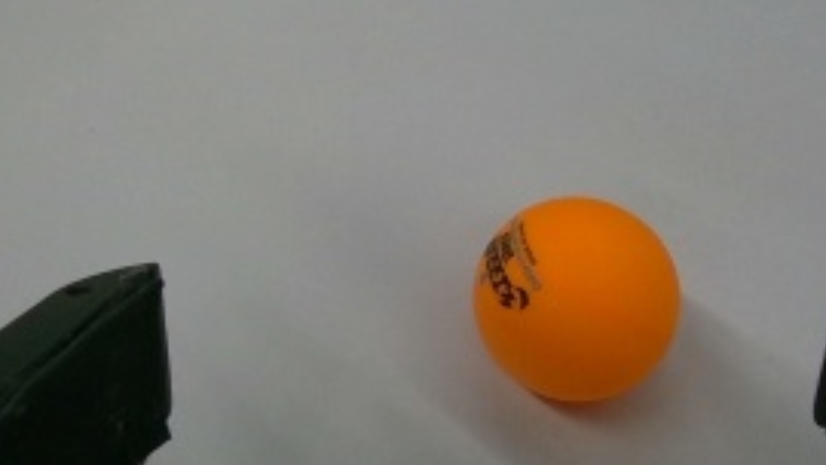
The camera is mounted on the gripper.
Question: Teleop here, how wide is the orange ball so I can set the jaws?
Answer: 3.7 cm

Question: At what distance from the camera does the orange ball appear?
Answer: 11.7 cm

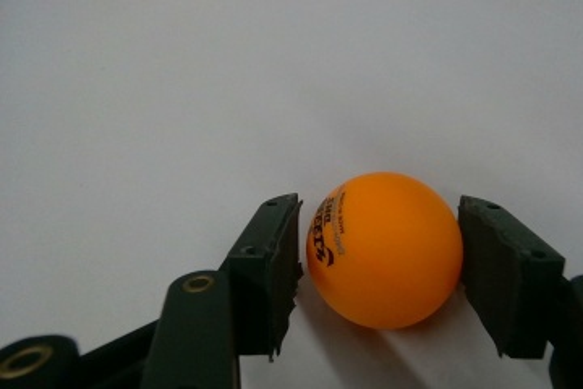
Question: At what distance from the camera does the orange ball appear?
Answer: 7.0 cm

